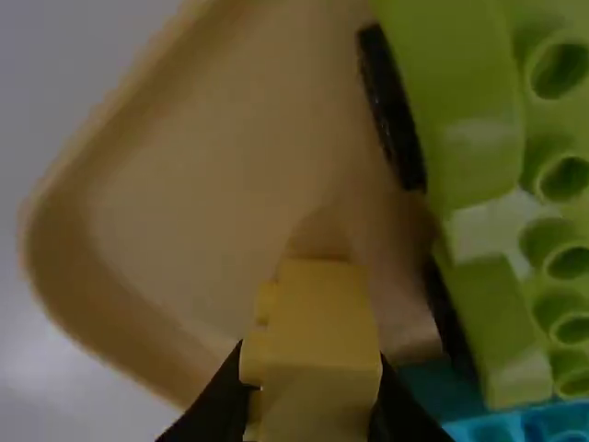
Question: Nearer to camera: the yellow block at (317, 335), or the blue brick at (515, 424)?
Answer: The yellow block

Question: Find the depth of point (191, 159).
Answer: 78 millimeters

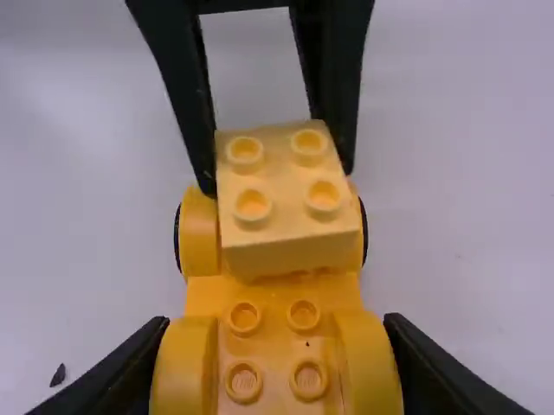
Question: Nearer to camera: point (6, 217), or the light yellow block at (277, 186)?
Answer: The light yellow block at (277, 186)

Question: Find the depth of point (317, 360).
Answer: 88 millimeters

